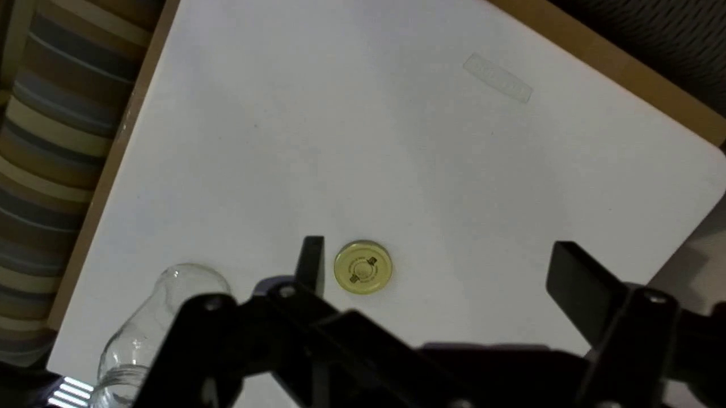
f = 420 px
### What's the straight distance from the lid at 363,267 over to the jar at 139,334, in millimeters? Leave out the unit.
224

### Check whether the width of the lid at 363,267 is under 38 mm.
No

